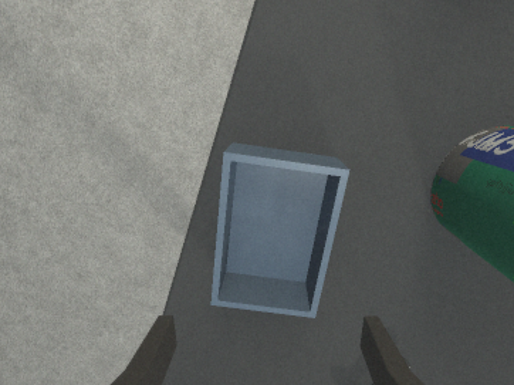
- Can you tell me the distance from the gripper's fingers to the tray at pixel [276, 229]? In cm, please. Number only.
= 8.9
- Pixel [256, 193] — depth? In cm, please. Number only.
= 20.4
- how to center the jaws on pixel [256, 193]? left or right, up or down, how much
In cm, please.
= 0.8 left, 3.5 up
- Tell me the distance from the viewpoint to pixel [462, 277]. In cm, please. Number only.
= 22.8
